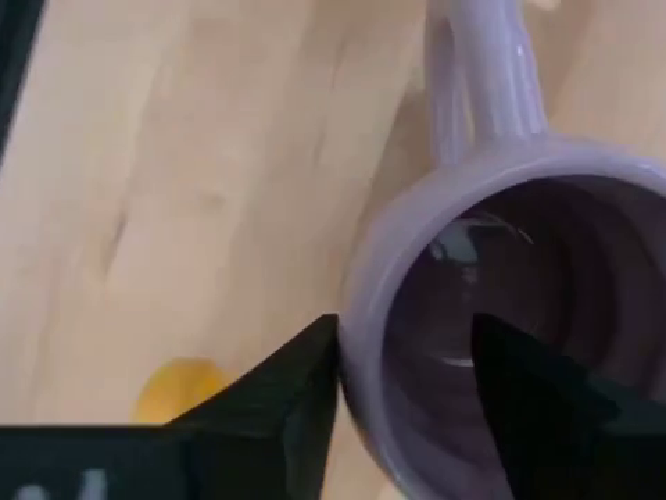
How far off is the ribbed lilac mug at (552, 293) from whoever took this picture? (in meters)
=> approx. 0.124 m
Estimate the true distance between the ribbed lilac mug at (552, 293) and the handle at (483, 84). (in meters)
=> approx. 0.069 m
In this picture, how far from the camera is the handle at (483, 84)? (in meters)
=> approx. 0.084 m
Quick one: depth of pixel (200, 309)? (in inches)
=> approx. 7.3 in
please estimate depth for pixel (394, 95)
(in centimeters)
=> approx. 17.3 cm
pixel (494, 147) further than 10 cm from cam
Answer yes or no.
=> no
